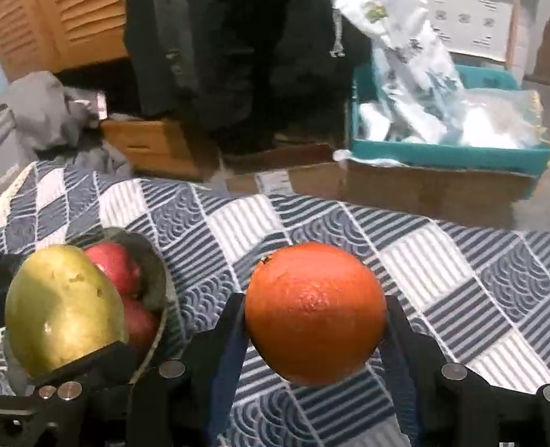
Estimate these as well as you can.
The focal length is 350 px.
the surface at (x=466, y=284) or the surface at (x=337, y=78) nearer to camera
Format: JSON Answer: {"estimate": "surface at (x=466, y=284)"}
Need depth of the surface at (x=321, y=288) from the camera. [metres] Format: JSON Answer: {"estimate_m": 0.093}
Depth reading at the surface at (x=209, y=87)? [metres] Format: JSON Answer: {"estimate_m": 0.602}
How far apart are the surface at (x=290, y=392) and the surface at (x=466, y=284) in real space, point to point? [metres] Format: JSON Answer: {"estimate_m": 0.203}
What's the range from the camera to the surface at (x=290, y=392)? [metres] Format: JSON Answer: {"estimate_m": 0.280}
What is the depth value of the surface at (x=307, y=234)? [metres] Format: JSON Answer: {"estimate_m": 0.375}
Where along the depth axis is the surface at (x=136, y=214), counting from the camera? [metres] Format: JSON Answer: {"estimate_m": 0.455}
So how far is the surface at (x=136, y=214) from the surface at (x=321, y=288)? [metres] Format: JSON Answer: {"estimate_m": 0.415}
